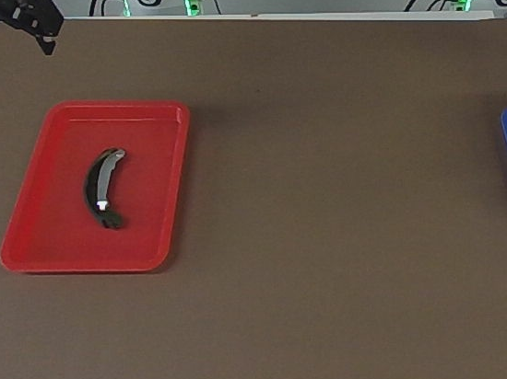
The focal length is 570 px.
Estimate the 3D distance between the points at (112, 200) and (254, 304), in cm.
30.7
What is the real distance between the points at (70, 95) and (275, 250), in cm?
52.5
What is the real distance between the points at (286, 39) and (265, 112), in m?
0.20
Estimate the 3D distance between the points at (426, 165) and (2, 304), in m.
0.73
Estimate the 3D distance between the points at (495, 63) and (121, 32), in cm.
79.5
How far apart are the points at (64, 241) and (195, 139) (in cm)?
27.9
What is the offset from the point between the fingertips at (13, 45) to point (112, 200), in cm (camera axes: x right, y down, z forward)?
3.6, 23.1, 23.5
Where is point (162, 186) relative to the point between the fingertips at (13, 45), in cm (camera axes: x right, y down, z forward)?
11.5, 20.8, 25.9
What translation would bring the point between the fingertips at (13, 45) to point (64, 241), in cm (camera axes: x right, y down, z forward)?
-2.9, 29.3, 20.1
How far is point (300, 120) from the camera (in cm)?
108.8
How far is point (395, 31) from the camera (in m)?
1.23
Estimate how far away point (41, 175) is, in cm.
98.6
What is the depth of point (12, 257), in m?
0.89
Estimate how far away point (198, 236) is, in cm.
94.3
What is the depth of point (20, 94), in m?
1.11
